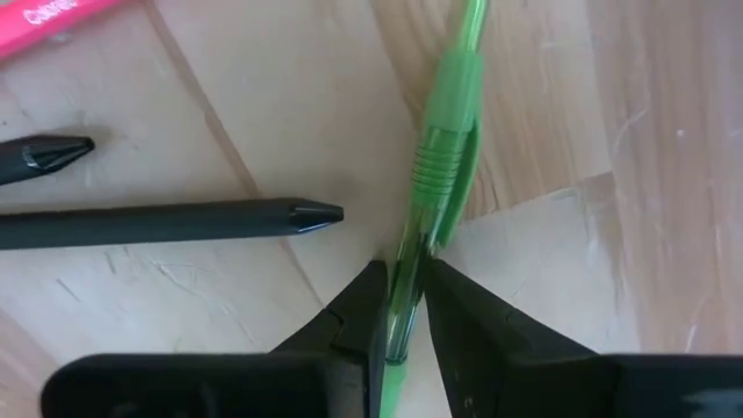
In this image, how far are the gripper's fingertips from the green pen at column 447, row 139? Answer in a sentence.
Right now, the green pen at column 447, row 139 is 1.8 in from the gripper tips.

